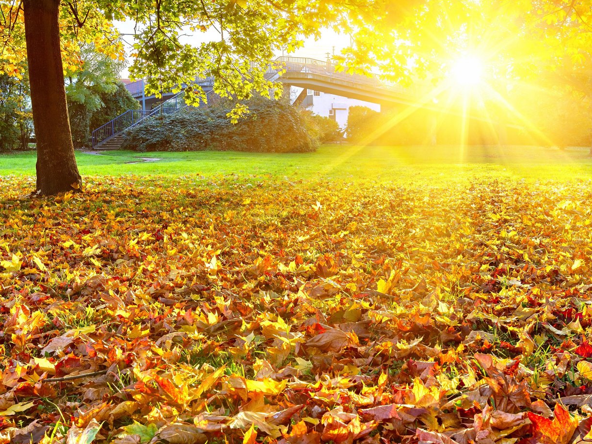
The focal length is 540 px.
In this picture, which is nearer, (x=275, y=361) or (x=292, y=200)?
(x=275, y=361)

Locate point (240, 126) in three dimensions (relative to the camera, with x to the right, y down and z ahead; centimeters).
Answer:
(-301, -519, 2992)

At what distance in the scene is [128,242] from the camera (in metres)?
5.52

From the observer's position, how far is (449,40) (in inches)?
372

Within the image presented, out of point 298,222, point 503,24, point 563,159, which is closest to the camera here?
point 298,222

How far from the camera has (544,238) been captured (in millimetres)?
5356

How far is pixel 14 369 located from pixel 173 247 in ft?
9.06

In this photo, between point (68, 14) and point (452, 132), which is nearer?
point (68, 14)

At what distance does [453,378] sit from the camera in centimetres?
237

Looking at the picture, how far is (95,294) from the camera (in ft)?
12.7

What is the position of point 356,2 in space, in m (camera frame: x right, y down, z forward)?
(0.89, -3.22, 8.03)

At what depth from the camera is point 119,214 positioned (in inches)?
304

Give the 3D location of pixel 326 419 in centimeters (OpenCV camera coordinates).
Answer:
(11, 74, 199)

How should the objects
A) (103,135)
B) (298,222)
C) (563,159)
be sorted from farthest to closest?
(103,135), (563,159), (298,222)

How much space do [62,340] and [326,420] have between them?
1.67 meters

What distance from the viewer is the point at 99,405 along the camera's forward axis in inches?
89.8

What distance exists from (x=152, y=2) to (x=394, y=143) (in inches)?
1114

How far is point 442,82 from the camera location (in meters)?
11.4

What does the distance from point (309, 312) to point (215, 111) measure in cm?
2946

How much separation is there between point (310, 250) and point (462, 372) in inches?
106

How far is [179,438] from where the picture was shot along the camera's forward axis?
200 centimetres

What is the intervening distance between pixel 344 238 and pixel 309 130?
2709 centimetres

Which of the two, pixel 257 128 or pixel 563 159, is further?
pixel 257 128
